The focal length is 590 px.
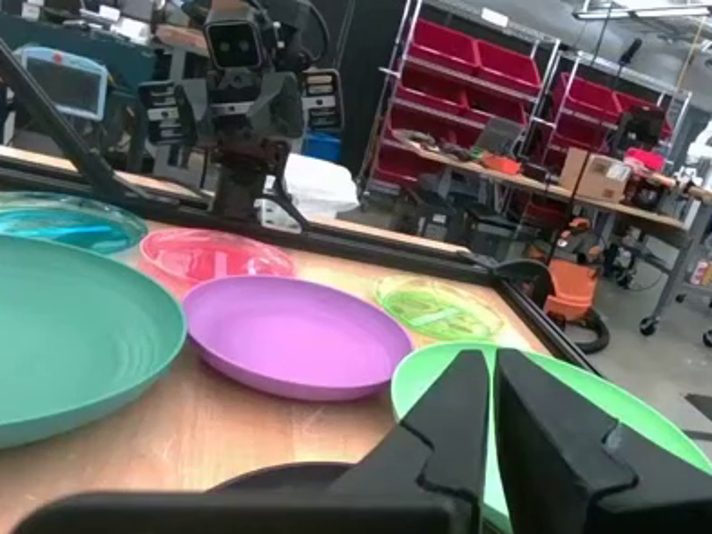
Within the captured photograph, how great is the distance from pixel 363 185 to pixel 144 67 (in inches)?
63.28

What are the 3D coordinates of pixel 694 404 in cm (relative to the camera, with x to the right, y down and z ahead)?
(141.6, 57.7, 229.3)

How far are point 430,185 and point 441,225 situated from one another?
1.006ft

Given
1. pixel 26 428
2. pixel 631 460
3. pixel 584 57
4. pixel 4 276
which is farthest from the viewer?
pixel 584 57

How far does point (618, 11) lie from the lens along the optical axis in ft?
12.898

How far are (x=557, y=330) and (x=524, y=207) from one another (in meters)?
2.177

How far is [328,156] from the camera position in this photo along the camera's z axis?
3.096 metres

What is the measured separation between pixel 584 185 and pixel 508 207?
0.378m

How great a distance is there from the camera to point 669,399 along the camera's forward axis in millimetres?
2293

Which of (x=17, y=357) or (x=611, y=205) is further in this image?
(x=611, y=205)

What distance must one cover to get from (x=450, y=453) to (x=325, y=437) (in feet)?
1.180

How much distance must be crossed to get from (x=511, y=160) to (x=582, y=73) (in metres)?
1.465

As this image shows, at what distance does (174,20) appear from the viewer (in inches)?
91.54

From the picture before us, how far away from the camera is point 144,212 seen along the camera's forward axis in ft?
2.186

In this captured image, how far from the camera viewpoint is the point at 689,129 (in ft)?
13.647

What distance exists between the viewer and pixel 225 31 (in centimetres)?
55.0

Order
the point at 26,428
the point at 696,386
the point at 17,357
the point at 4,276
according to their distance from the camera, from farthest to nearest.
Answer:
the point at 696,386, the point at 4,276, the point at 17,357, the point at 26,428

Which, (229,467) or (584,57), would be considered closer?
(229,467)

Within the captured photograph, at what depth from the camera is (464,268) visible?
74.5cm

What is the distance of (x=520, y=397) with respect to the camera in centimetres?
8.2

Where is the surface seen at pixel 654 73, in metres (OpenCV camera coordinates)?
(2.232, -1.454, 4.137)

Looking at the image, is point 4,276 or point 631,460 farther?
point 4,276

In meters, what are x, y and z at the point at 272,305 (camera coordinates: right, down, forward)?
(-0.073, 0.034, 0.545)
